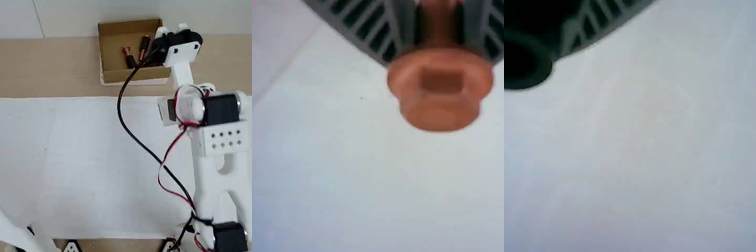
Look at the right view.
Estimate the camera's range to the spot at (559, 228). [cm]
27.6 centimeters
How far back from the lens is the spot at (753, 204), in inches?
11.5 inches
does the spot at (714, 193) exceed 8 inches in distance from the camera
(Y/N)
Y
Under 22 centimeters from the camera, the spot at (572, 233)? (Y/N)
N
